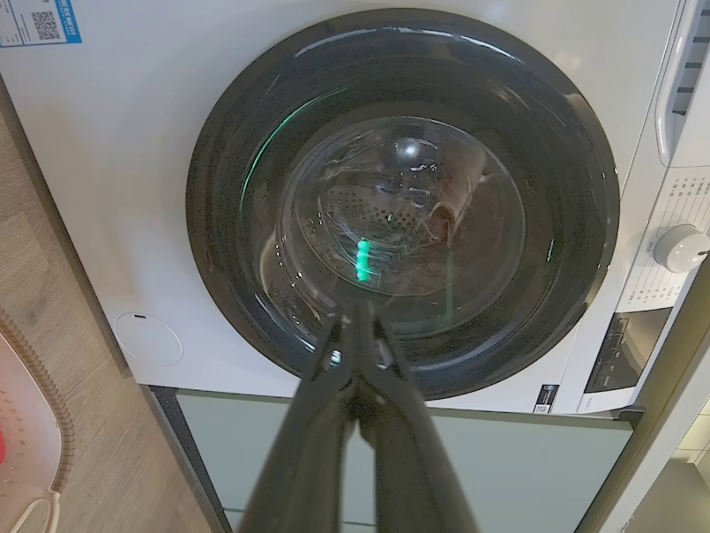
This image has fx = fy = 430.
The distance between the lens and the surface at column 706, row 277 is 21.7 inches.
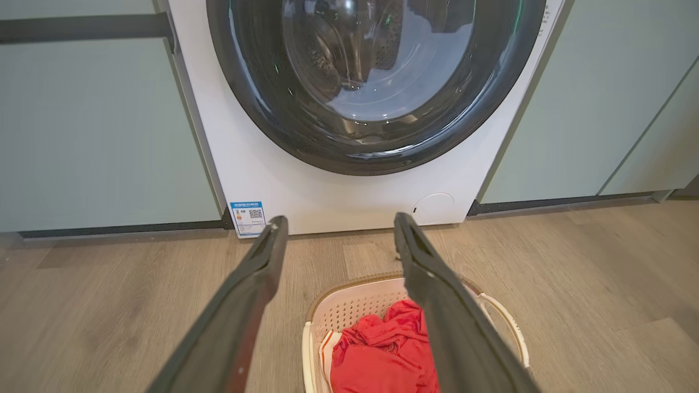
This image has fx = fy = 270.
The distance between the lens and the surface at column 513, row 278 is 25.5 inches.
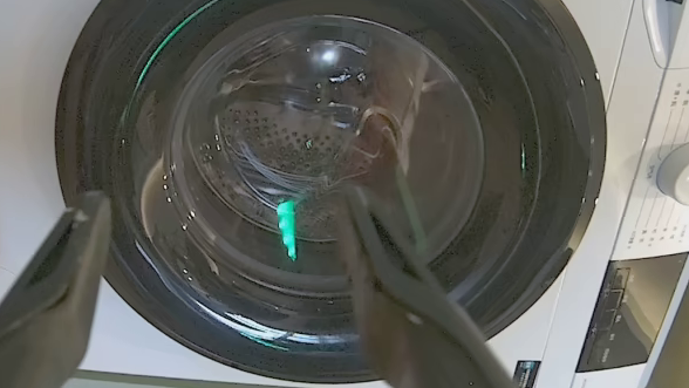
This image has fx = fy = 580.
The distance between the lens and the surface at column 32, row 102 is 19.9 inches.
